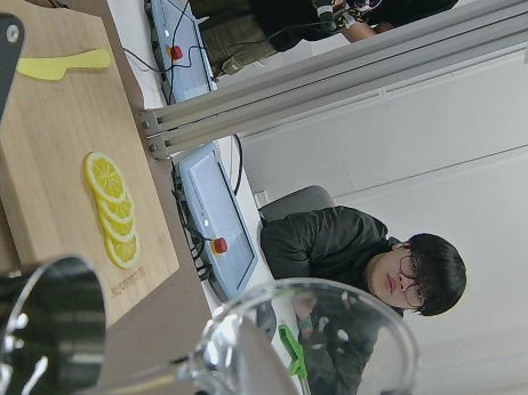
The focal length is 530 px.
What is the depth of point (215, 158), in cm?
115.7
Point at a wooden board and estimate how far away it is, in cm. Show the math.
Location: (55, 121)
Edge pixels: (44, 81), (116, 320)
Size in pixels = √((116 − 44)² + (320 − 81)²) = 250 px
Actual size ≈ 24.1 cm
Depth = focal length × actual size / size in pixels = 530 × 24.1 / 250 = 51.1 cm
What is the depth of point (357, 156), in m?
2.60
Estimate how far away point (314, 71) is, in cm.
64.7
